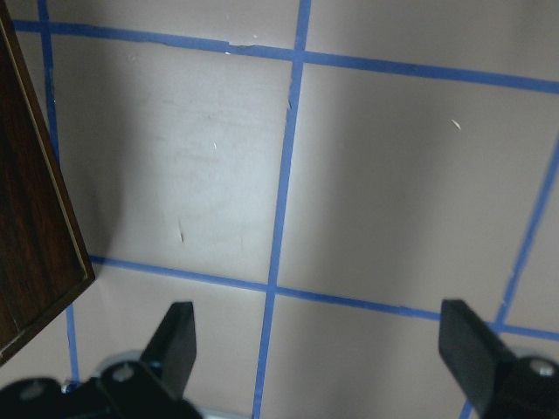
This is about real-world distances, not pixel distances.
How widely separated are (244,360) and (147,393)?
0.417 meters

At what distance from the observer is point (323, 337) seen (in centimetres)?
45.5

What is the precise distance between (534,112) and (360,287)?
22.7cm

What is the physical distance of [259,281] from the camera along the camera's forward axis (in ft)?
1.442

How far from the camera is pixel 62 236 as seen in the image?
413mm

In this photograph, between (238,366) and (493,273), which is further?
(238,366)

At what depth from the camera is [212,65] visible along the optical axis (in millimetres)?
364

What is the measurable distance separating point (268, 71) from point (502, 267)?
11.48 inches

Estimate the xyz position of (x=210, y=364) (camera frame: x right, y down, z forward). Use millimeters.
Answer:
(-92, 188, 490)

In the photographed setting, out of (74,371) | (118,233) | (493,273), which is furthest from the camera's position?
(74,371)

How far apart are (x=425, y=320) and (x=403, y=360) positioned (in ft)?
0.186

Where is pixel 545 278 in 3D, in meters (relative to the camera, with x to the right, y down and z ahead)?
(0.252, 0.068, 0.397)

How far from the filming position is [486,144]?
1.176 ft

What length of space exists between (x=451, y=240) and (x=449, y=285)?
0.051 m

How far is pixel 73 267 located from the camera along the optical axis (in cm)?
42.6

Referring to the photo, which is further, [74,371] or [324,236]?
[74,371]

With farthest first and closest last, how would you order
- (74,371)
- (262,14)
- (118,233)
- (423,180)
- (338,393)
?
(74,371) > (338,393) > (118,233) > (423,180) > (262,14)

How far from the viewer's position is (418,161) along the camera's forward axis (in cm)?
37.1

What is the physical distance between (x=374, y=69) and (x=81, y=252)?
350 mm

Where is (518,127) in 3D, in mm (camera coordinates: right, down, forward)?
(199, -70, 350)

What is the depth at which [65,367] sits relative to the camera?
1.716 feet

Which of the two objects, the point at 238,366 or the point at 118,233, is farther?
the point at 238,366

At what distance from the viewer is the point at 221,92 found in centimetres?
37.1
